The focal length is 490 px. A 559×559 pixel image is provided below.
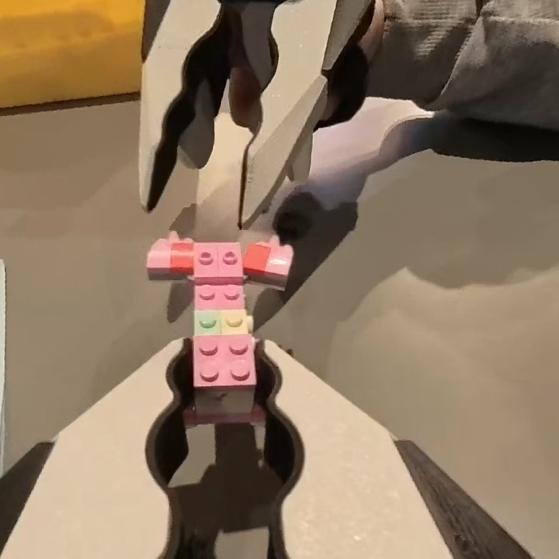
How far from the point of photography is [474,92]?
31.0 cm

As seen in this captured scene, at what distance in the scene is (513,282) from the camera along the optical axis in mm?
239

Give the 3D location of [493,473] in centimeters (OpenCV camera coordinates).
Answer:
(7.5, 7.1, 16.9)

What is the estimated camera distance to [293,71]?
0.223 m

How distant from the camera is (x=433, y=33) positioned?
300 mm

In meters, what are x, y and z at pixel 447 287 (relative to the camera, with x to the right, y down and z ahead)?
(0.077, 0.009, 0.243)

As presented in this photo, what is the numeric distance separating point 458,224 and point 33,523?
0.253 metres

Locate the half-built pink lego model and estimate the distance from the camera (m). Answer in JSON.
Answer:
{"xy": [221, 319], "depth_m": 0.146}

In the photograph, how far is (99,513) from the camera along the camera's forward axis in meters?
0.070

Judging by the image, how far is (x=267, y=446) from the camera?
0.126 metres

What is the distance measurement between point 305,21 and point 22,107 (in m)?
0.408

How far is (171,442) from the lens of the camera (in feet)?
0.308

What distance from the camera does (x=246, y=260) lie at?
0.570 feet
